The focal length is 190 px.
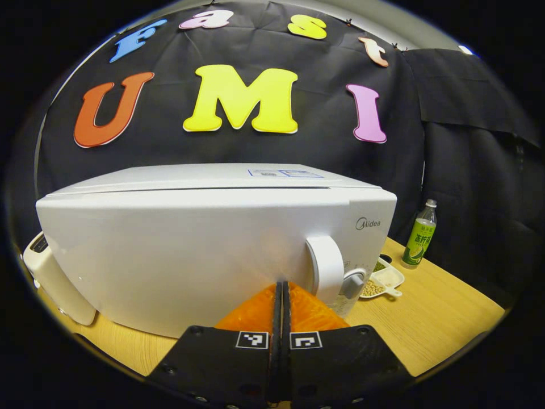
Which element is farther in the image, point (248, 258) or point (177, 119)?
point (177, 119)

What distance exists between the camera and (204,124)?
17.11 inches

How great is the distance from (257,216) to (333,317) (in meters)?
0.085

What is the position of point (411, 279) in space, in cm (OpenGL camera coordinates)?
(31.2, -19.3, -28.9)

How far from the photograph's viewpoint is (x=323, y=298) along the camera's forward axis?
118mm

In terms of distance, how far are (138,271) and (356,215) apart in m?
0.182

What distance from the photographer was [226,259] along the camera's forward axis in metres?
0.118

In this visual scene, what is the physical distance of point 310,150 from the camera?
0.525 metres

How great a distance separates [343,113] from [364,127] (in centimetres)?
10.0

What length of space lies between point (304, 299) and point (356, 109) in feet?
2.214

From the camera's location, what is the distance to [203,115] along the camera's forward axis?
427 mm

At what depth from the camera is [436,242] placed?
1.899 feet

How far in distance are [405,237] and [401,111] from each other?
2.160ft

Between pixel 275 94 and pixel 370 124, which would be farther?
pixel 370 124

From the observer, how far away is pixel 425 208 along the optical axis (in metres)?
0.311

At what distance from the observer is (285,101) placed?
478 millimetres

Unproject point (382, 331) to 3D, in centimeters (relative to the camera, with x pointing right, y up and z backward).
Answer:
(16.9, -22.9, -17.7)

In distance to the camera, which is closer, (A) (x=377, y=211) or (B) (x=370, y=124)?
(A) (x=377, y=211)

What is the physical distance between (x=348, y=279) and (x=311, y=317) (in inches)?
3.23

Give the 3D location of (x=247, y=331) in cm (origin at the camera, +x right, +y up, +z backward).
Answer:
(-1.5, -7.6, -7.4)

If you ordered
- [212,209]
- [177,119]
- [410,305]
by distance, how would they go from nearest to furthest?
[212,209], [410,305], [177,119]

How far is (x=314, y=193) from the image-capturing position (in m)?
0.125

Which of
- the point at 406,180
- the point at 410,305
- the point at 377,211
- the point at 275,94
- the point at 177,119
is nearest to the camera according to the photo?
the point at 377,211
